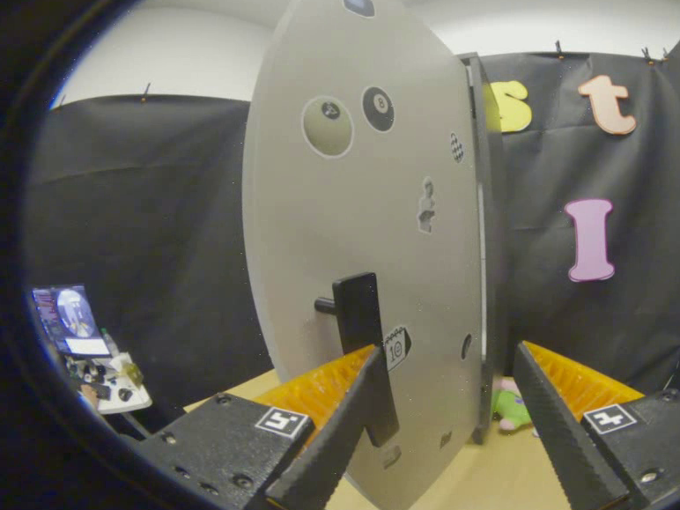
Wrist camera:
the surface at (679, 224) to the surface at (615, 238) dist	0.286 m
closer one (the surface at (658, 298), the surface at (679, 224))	the surface at (679, 224)
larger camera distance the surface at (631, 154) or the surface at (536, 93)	the surface at (536, 93)
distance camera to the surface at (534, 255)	0.767 m
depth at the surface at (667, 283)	0.450 m
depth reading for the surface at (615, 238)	0.580 m
